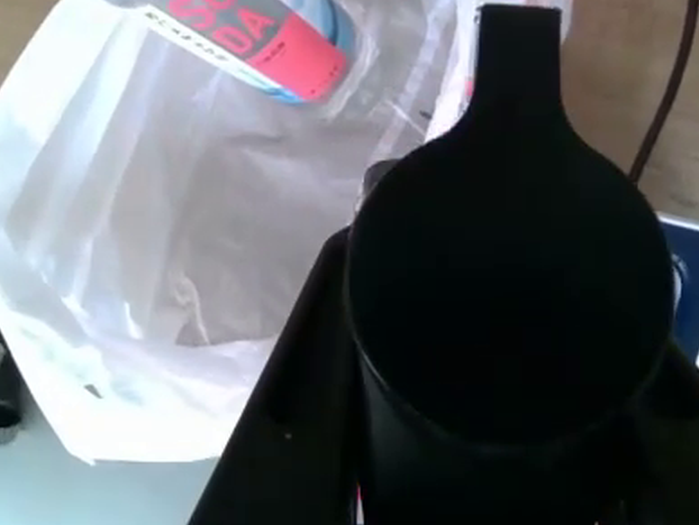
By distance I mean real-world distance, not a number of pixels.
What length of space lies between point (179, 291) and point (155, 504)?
825 millimetres

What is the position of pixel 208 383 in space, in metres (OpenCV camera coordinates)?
(-0.071, 0.062, 0.307)

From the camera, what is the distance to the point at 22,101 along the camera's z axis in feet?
1.031

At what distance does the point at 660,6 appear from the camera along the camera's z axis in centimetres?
26.0

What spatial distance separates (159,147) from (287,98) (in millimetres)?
124

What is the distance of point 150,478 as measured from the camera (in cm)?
107.3

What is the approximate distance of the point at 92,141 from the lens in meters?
0.345

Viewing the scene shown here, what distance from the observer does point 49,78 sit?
0.316 metres

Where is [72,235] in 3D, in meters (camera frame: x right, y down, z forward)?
(-0.159, -0.016, 0.358)

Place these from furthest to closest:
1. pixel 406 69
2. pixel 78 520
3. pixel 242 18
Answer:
pixel 78 520
pixel 406 69
pixel 242 18

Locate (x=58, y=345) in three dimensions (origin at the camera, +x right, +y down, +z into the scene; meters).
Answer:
(-0.136, 0.039, 0.289)

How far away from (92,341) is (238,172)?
5.17 inches

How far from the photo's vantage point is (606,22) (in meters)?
0.271

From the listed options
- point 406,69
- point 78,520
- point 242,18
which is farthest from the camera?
point 78,520

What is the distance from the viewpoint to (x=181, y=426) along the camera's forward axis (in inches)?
11.71

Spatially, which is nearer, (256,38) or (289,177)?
(256,38)

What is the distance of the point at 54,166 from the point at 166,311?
0.342ft

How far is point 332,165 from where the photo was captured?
1.111 feet

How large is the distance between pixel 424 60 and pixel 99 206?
0.211 m

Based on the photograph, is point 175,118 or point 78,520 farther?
point 78,520

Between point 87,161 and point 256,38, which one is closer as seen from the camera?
point 256,38

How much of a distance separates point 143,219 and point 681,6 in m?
0.322

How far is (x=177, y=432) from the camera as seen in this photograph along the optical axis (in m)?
0.297
